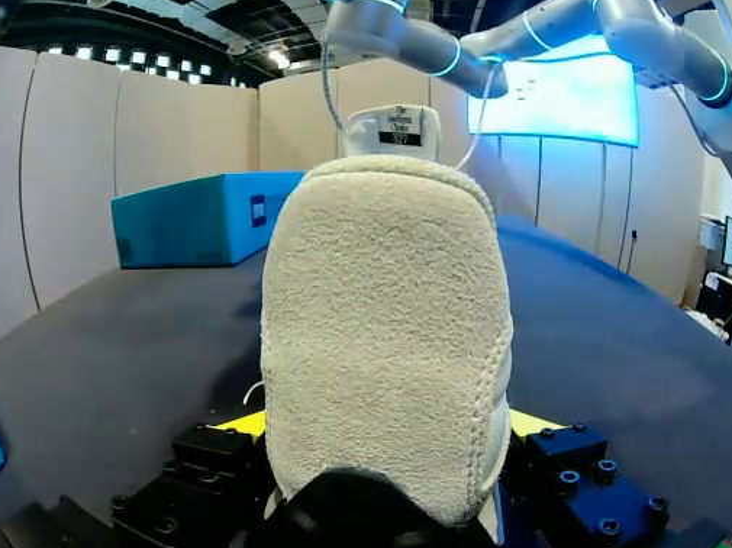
is the spot at pixel column 429, row 170 further away than 4 centimeters from cam
Yes or no?
Yes.

What's the distance from my viewpoint to the spot at pixel column 273, row 100 in centimeters? Roughly is fine.
248 centimeters.

What's the camera depth reading for the spot at pixel column 218, row 351 in centimeters? Roughly is fine.
22 centimeters.

Identify whichever of the spot at pixel column 244, row 187 and the spot at pixel column 431, row 84 lies farther from the camera.
The spot at pixel column 431, row 84.

Depth check: is the spot at pixel column 235, row 87 in front of the spot at pixel column 210, row 386 from the camera's point of view? Yes or no?
No.

